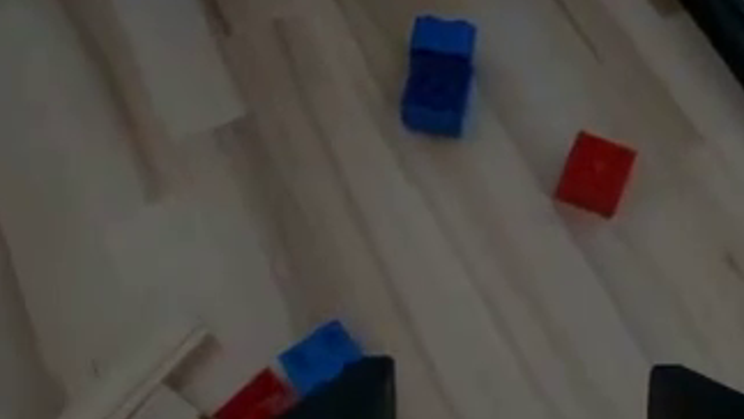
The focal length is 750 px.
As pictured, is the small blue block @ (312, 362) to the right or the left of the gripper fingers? Left
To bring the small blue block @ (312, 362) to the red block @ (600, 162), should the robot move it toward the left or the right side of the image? Right
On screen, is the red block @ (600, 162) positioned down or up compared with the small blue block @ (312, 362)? Up
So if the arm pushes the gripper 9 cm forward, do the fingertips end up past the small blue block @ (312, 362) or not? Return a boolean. False
